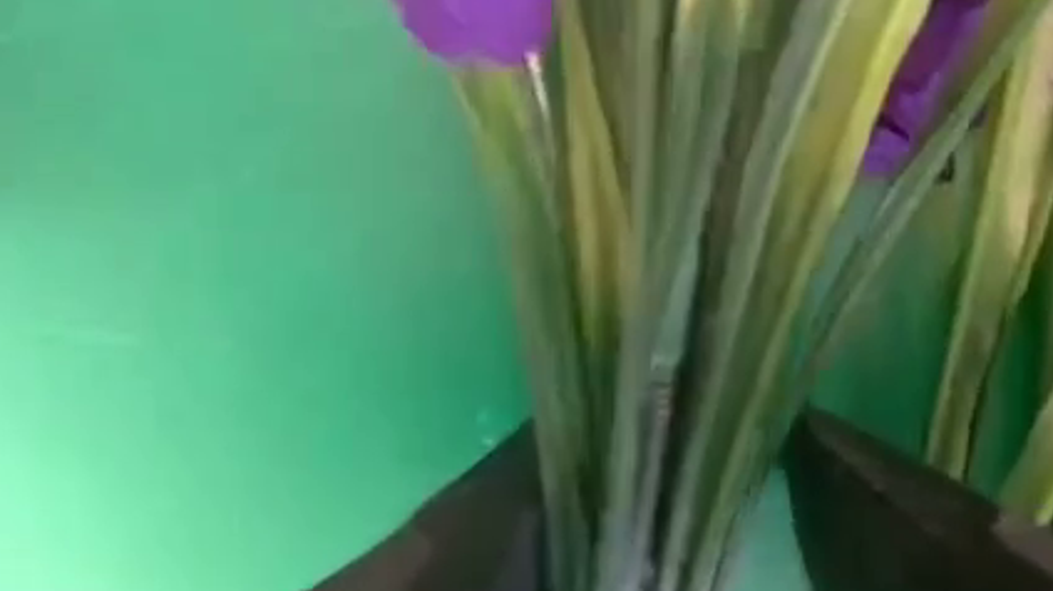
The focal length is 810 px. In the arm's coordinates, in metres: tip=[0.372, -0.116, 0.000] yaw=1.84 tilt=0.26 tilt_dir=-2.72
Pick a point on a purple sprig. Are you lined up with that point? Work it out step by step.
Purple sprig: at (694, 247)
Going straight down, the gripper lands at: (666, 456)
Error right in the image ~ 0.002 m
Error up in the image ~ 0.029 m
Image right, in the arm's axes = (cos(yaw), sin(yaw)) = (cos(1.84), sin(1.84)) = (-0.266, 0.964)
Image up, in the arm's axes = (-sin(yaw), cos(yaw)) = (-0.964, -0.266)
Move = error right * image right + error up * image up = 0.002 * (-0.266, 0.964) + 0.029 * (-0.964, -0.266) = (-0.028, -0.006) m
Target = tip + move = (0.372, -0.116) + (-0.028, -0.006) = (0.344, -0.122) m
Length of the move = sqrt((-0.028)**2 + (-0.006)**2) = 0.029 m
Lined up (within 0.02 m)? 0.029 >= 0.02, so no
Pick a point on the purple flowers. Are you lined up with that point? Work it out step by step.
Purple flowers: at (793, 247)
Going straight down, the gripper lands at: (666, 456)
Error right in the image ~ 0.013 m
Error up in the image ~ 0.029 m
Image right, in the arm's axes = (cos(yaw), sin(yaw)) = (cos(1.84), sin(1.84)) = (-0.266, 0.964)
Image up, in the arm's axes = (-sin(yaw), cos(yaw)) = (-0.964, -0.266)
Move = error right * image right + error up * image up = 0.013 * (-0.266, 0.964) + 0.029 * (-0.964, -0.266) = (-0.031, 0.005) m
Target = tip + move = (0.372, -0.116) + (-0.031, 0.005) = (0.341, -0.111) m
Length of the move = sqrt((-0.031)**2 + 0.005**2) = 0.031 m
Lined up (within 0.02 m)? 0.031 >= 0.02, so no
